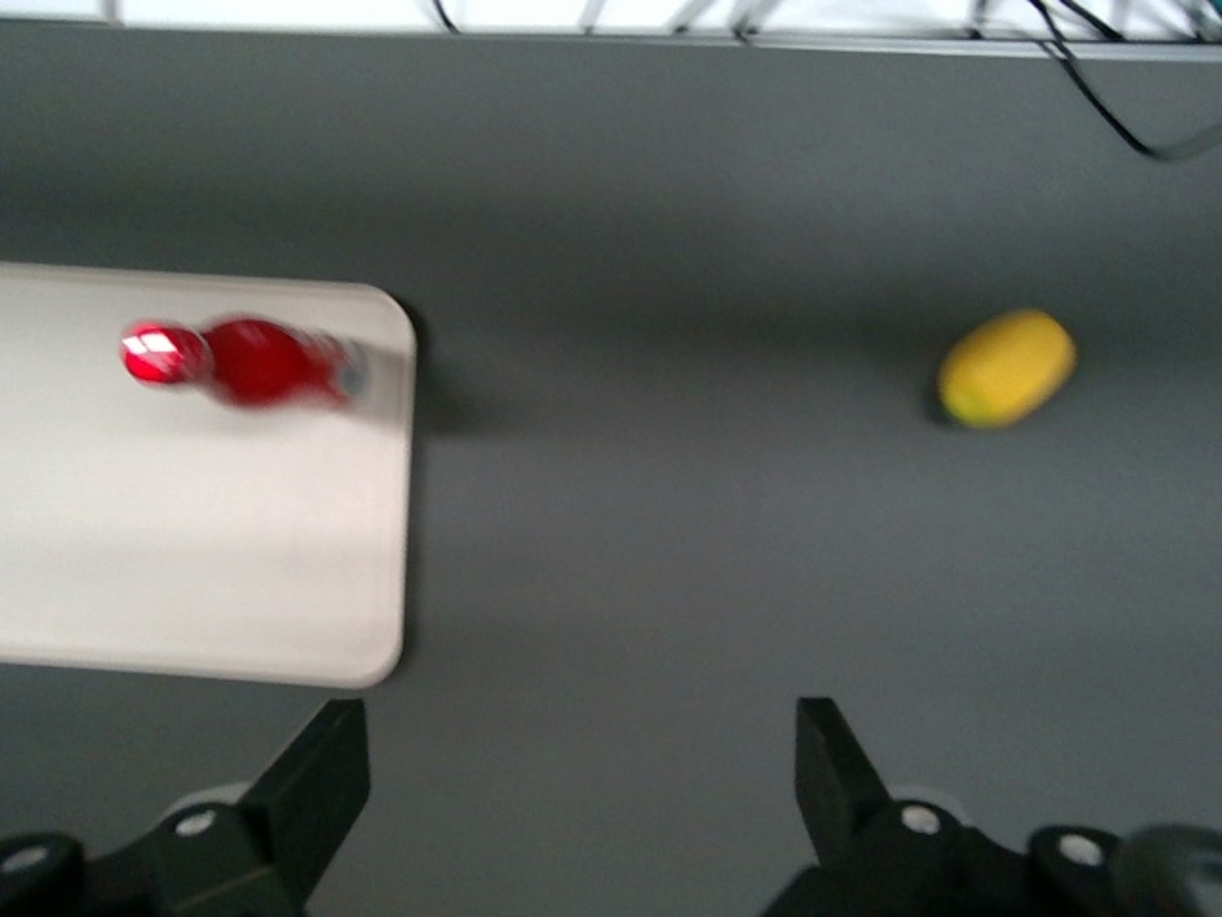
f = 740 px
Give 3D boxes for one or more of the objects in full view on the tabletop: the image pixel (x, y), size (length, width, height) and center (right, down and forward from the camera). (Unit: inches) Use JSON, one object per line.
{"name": "yellow mango", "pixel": [995, 377], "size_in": [3.2, 2.2, 1.8], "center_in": [9.7, -2.2, 18.3]}

